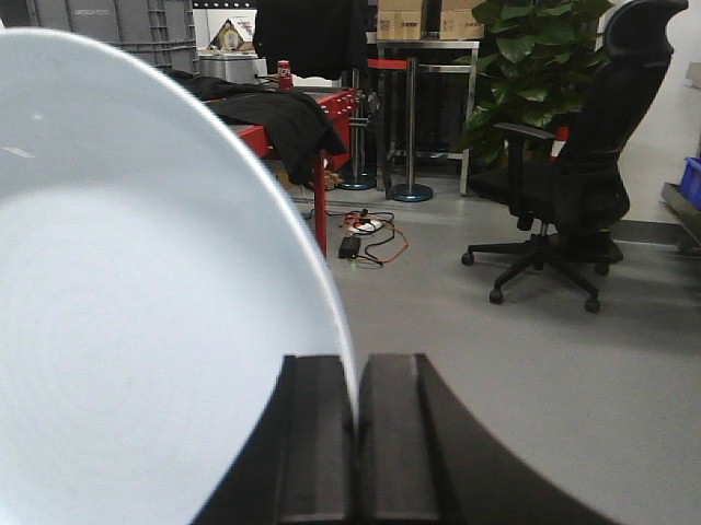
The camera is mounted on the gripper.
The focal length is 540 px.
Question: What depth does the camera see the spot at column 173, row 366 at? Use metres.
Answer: 0.164 metres

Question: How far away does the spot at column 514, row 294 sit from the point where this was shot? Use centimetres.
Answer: 241.3 centimetres

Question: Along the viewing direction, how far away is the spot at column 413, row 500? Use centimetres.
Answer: 7.8 centimetres

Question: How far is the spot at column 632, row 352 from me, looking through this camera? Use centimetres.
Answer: 200.2 centimetres

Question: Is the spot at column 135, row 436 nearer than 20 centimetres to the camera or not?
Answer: yes

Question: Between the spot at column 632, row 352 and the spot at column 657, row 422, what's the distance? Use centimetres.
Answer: 38.7 centimetres

